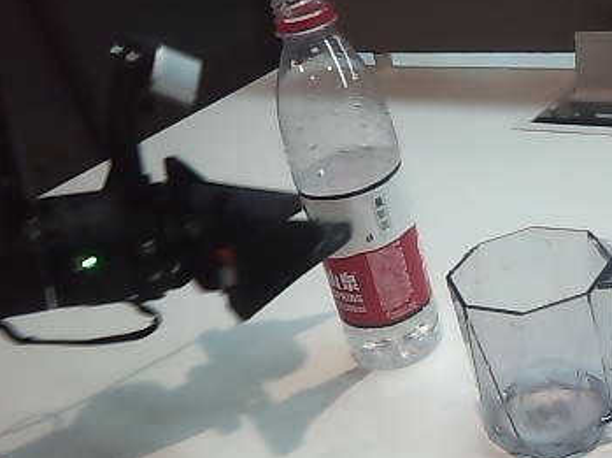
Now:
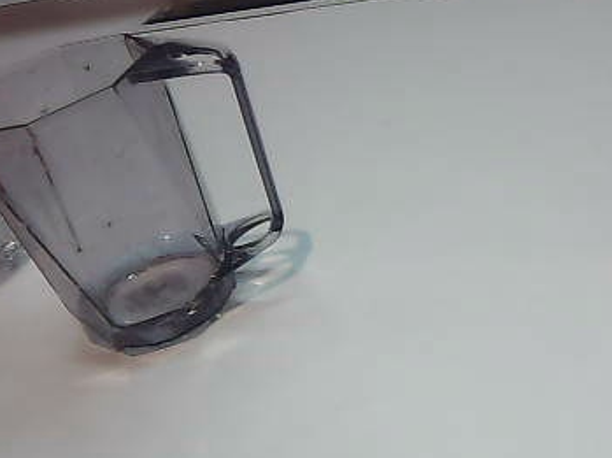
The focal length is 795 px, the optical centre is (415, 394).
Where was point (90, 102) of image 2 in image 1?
[568, 303]
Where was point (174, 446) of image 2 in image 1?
out of view
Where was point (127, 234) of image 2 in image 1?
[555, 385]
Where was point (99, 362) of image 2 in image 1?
out of view
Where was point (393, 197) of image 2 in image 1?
out of view
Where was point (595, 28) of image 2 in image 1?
out of view
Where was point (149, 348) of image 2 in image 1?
out of view
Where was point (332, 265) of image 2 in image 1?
out of view
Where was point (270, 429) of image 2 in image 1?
out of view
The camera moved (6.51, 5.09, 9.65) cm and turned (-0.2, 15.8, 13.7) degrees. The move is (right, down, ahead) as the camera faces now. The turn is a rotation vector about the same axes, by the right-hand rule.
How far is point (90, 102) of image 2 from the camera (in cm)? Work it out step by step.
In image 1: (568, 303)
Lens distortion: small
With the camera's turn undone = (568, 303) rotated by (0.2, -15.8, -13.7) degrees = (323, 294)
Disparity in x = 323 - 90 = 233 px
Pixels from centre = 323 - 415 = -92 px
Depth = (focal length * move right - pixels from centre * move ahead) / disparity = (795 * 6.51 - (-92) * 9.65) / 233 = (5175.45 - (-887.8)) / 233 = 6063.25 / 233 = 26.0 cm
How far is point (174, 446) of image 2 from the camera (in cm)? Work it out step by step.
In image 1: out of view, so can't triangulate
Estimated depth ~ 28.8 cm
